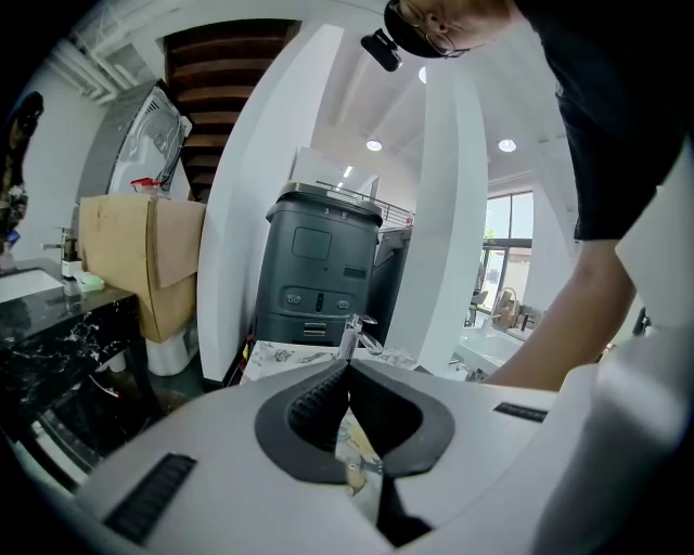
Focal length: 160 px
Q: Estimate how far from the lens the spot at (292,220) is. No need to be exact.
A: Estimated at 0.65 m.
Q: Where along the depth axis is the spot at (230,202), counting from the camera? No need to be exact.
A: 0.50 m from the camera.
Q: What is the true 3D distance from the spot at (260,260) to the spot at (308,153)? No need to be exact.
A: Roughly 1.33 m.
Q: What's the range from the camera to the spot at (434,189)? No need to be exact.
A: About 0.59 m from the camera.
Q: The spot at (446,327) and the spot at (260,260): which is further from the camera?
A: The spot at (260,260) is the more distant one.
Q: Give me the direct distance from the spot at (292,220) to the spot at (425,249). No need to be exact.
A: Around 0.56 m.
